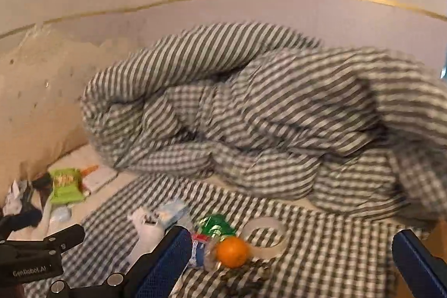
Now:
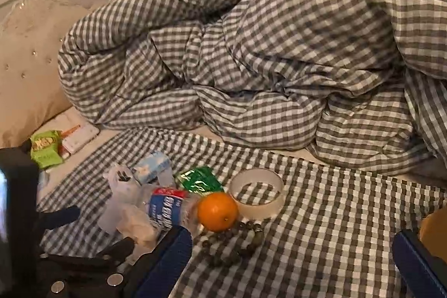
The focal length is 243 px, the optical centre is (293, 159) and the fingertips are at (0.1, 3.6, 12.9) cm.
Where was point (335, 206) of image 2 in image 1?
[330, 247]
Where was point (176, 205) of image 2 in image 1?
[200, 248]
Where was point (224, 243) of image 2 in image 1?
[239, 277]
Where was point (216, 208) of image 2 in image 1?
[231, 248]
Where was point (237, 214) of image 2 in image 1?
[248, 254]
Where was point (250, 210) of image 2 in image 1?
[259, 251]
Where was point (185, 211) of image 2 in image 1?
[207, 252]
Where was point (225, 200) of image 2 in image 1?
[238, 242]
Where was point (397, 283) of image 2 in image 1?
out of view
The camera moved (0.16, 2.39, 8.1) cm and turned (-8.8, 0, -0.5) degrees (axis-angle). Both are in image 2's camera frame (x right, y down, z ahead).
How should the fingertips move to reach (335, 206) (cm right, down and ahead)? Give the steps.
Same point in image 1: (330, 247)
Lens distortion: small
Corrected for the turn = (330, 247) rotated by (8.8, 0, 0.5) degrees = (328, 207)
Parallax in x = 328 - 335 = -7 px, too small to triangulate
Estimated depth ~ 36.1 cm
Right of the camera ~ 6.4 cm
Down from the camera ~ 7.2 cm
From the fingertips = (right, down, depth) - fingertips = (6.4, 7.2, 36.1) - (0.1, 3.6, 12.9) = (6.3, 3.6, 23.2) cm
Would closing now pinch that exact spot? no
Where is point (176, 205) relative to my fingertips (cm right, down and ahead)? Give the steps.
Same point in image 1: (200, 248)
Lens distortion: noticeable, but triangulation still works here
Corrected for the turn = (200, 248) rotated by (8.8, 0, 0.5) degrees = (203, 207)
Parallax in x = 203 - 176 = 27 px
Pixels from centre = 203 - 293 = -90 px
Depth = (focal length * move right - pixels from centre * move ahead) / parallax = (243 * 0.16 - (-90) * 8.1) / 27 = (38.88 - (-729)) / 27 = 767.88 / 27 = 28.4 cm
Right of the camera ~ -15.1 cm
Down from the camera ~ 6.0 cm
From the fingertips = (right, down, depth) - fingertips = (-15.1, 6.0, 28.4) - (0.1, 3.6, 12.9) = (-15.2, 2.4, 15.5) cm
Would closing now pinch that exact spot? no
